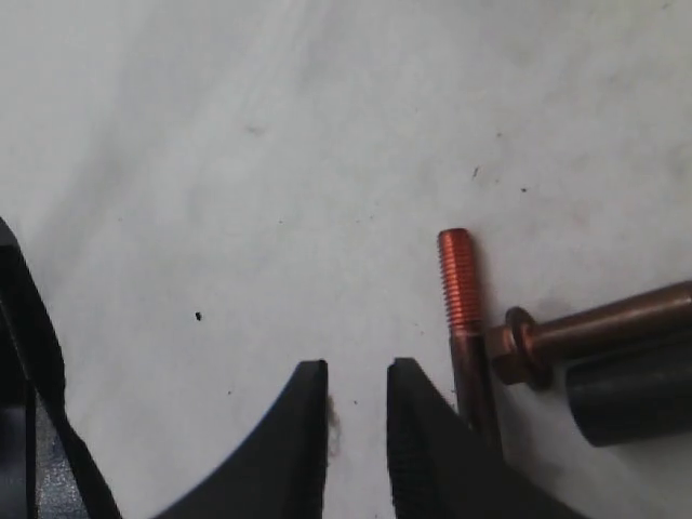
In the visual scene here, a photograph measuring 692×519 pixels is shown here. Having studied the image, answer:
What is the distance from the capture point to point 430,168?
15.7 centimetres

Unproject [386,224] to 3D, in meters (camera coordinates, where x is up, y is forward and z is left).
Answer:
(0.004, 0.167, -0.010)

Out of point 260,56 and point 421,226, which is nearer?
point 421,226

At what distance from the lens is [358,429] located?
6.72 inches

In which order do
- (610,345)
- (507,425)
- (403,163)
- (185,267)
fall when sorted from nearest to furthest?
(610,345) < (507,425) < (403,163) < (185,267)

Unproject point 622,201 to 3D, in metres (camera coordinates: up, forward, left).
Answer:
(0.008, 0.121, -0.061)

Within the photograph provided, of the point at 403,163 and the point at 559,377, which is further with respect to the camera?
the point at 403,163

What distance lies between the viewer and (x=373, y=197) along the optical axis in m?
0.170

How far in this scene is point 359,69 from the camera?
0.176 meters

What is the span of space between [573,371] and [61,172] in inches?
12.13

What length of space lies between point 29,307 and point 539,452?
0.326 metres

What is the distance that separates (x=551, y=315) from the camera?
131mm

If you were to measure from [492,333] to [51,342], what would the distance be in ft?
0.942

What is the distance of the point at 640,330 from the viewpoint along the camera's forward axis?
109 millimetres

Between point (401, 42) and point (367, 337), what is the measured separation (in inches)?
3.67

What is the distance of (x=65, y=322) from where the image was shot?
312 millimetres

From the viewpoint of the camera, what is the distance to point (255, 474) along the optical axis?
0.243 feet

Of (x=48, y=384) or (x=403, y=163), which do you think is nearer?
(x=403, y=163)

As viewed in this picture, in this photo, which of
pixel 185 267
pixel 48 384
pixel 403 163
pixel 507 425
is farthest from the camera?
pixel 48 384

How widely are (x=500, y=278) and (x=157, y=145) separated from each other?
0.594ft

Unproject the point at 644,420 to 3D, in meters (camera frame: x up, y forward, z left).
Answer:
(-0.038, 0.110, -0.060)

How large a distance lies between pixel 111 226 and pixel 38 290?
0.103 m

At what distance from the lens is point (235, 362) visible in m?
0.211
